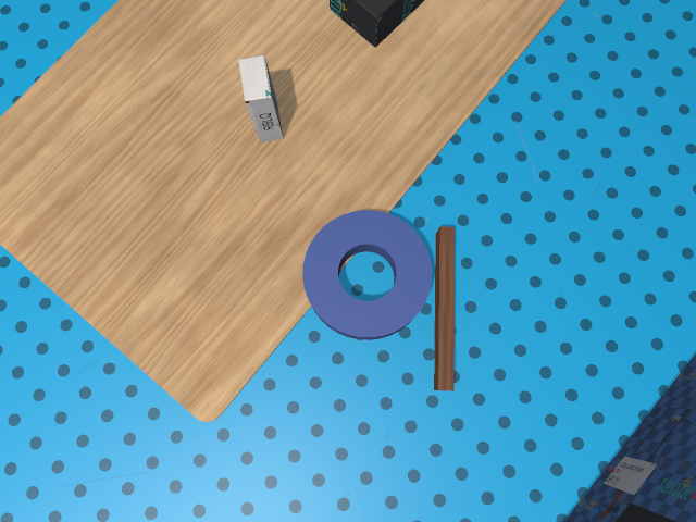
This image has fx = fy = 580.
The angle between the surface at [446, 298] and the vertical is 90 degrees.
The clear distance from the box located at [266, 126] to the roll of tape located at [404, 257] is 65 mm.
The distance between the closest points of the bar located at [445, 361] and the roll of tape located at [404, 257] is 5 mm.
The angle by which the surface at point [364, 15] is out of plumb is 1 degree.
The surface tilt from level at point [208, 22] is 0 degrees.
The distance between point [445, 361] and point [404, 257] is 61 mm.
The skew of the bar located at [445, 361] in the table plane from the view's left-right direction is 88 degrees.
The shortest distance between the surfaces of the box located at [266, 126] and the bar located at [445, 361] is 109 mm.
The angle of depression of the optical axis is 78 degrees.
